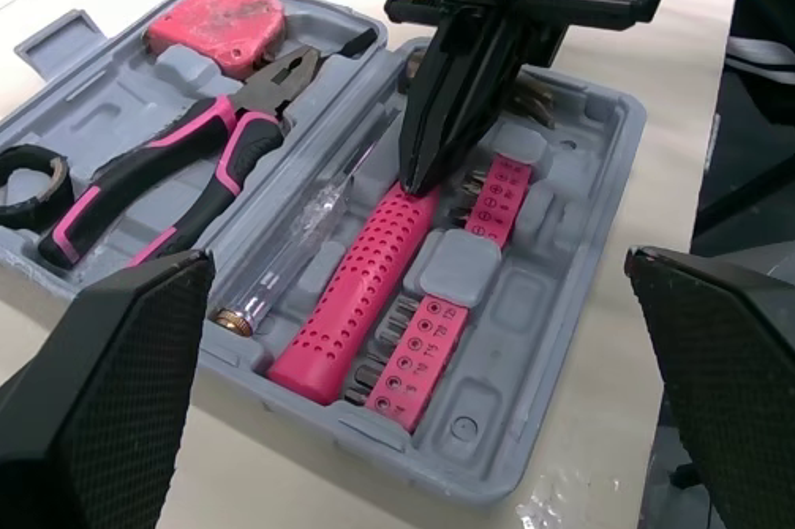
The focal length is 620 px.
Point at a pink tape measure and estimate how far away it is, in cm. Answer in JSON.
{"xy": [222, 22], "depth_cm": 31.5}
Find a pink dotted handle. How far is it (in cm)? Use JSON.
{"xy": [353, 302], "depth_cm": 21.0}
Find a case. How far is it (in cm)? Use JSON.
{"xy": [585, 225], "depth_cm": 23.7}
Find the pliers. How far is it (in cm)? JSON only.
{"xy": [171, 163], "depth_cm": 25.7}
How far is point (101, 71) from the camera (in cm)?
29.3
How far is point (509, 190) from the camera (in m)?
0.245
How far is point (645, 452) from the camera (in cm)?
19.8
